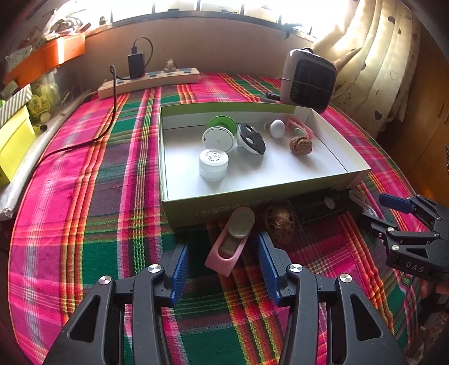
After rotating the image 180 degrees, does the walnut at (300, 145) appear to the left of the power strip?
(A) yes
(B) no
A
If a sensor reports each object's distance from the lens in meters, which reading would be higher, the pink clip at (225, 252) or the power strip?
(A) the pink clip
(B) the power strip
B
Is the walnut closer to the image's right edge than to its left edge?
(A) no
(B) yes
B
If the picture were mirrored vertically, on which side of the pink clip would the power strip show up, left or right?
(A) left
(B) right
A
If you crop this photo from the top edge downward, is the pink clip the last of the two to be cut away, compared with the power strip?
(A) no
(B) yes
B
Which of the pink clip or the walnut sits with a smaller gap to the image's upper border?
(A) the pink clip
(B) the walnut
B
